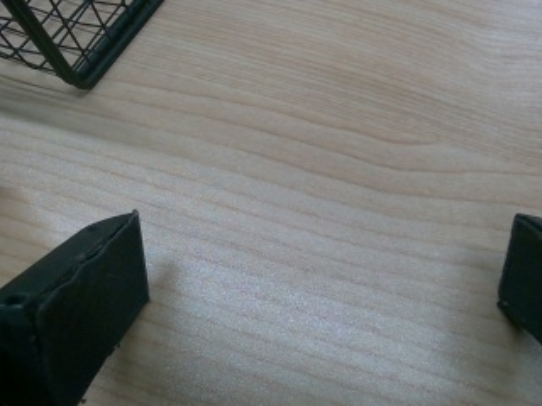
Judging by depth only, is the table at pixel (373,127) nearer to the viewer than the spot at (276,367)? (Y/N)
N
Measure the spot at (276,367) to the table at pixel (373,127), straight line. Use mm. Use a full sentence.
The real-world distance between the spot at (276,367) and the table at pixel (373,127) is approximately 78 mm.
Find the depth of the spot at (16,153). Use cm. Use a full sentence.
From where the picture was taken, the spot at (16,153) is about 12.0 cm away.
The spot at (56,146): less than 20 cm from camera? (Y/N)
Y
